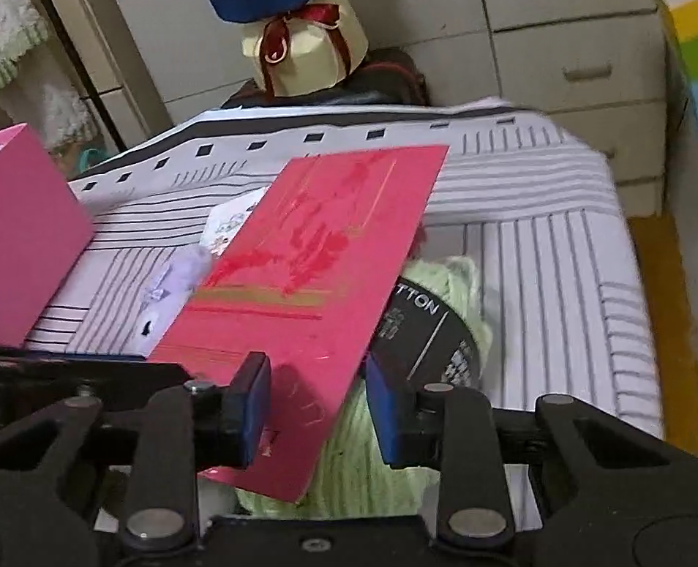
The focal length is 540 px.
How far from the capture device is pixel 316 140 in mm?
453

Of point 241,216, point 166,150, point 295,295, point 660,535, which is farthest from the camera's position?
point 166,150

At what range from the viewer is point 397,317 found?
0.172 m

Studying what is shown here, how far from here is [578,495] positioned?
6.3 centimetres

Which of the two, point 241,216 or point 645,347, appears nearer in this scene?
point 645,347

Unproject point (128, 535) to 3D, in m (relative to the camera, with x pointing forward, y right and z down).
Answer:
(0.054, -0.025, 0.029)

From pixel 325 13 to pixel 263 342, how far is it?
2.353ft

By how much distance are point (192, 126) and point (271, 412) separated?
17.69 inches

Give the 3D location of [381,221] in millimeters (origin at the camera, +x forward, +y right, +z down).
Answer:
(195, 12, -22)

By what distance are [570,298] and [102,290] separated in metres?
0.310

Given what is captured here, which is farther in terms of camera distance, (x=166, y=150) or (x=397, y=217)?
(x=166, y=150)

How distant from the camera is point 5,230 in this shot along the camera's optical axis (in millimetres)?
329

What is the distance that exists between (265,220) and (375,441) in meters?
0.100

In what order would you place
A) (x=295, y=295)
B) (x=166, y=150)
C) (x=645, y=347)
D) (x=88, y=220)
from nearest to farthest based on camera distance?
(x=295, y=295), (x=645, y=347), (x=88, y=220), (x=166, y=150)

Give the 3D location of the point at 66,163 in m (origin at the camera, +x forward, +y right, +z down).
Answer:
(1.231, -0.718, -0.298)

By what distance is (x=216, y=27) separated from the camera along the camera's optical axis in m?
0.980

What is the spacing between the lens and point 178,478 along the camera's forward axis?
6.6cm

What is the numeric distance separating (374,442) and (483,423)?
71mm

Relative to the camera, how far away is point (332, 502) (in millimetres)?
150

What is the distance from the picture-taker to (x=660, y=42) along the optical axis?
33.61 inches

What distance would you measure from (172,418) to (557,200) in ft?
0.943

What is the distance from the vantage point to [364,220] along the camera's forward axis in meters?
0.198
